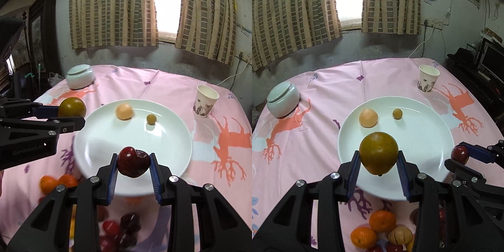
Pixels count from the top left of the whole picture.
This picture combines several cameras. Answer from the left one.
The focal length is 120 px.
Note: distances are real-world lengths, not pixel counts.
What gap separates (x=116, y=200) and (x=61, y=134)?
0.231 meters

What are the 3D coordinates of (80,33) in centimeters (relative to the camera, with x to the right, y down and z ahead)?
(-47.5, -92.3, 86.9)

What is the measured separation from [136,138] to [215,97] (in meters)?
0.258

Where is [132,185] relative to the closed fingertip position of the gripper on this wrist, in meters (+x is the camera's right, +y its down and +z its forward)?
(0.000, 0.069, 0.065)

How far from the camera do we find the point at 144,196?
18.4cm

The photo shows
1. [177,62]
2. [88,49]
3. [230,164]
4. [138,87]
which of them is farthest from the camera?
[88,49]

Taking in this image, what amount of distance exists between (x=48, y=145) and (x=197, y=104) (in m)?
0.353

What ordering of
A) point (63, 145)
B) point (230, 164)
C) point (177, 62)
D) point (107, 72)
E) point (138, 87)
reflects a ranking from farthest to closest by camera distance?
point (177, 62) > point (107, 72) > point (138, 87) > point (63, 145) > point (230, 164)

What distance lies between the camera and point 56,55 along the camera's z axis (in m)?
1.202

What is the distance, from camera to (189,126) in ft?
0.955

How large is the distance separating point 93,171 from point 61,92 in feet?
1.423

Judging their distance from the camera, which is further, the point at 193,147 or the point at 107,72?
the point at 107,72

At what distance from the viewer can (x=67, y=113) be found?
5.44 inches

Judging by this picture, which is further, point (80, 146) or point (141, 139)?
point (141, 139)

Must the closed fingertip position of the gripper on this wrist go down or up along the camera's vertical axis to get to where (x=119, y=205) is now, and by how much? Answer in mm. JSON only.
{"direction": "down", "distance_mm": 102}

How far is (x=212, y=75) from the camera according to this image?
2.458ft

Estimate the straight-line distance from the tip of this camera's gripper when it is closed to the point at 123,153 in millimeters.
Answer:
28

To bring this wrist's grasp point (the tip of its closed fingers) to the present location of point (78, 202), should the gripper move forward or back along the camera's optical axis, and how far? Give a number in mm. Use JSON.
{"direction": "back", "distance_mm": 76}

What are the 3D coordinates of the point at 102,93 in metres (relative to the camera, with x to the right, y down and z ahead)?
(-0.089, -0.119, 0.424)

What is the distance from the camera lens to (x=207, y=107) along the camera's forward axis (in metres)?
0.274

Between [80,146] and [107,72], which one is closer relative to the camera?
[80,146]

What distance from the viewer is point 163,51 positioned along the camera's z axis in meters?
0.824

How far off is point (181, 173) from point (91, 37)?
1.265 meters

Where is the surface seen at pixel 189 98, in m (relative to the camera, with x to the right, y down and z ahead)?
(0.225, -0.098, 0.376)

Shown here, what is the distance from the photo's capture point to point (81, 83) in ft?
1.536

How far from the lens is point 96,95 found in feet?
1.393

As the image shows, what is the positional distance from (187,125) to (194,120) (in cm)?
3.2
